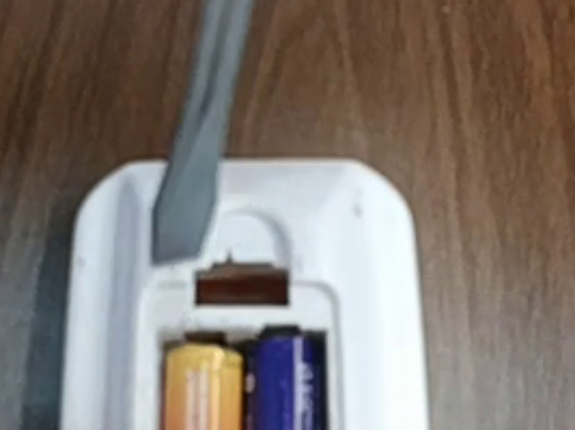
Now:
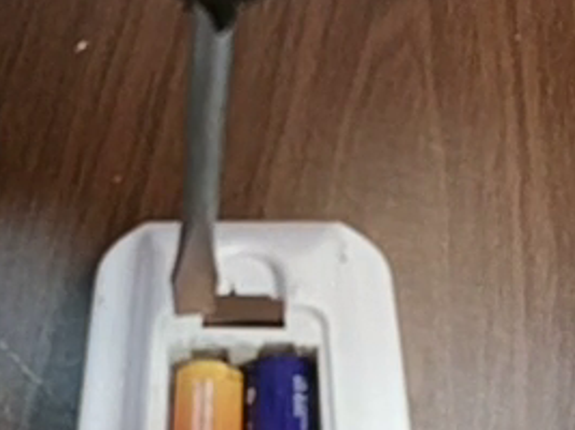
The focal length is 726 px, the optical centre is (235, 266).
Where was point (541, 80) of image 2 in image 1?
[473, 56]
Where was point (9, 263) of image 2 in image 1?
out of view
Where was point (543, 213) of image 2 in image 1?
[483, 206]
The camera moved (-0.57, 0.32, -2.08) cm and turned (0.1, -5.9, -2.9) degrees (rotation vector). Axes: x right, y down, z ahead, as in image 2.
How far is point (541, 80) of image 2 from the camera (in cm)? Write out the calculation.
In image 1: (473, 56)
Lens distortion: too large to triangulate
Depth: about 16.2 cm
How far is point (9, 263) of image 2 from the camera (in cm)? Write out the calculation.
In image 1: out of view, so can't triangulate
Depth: about 12.9 cm
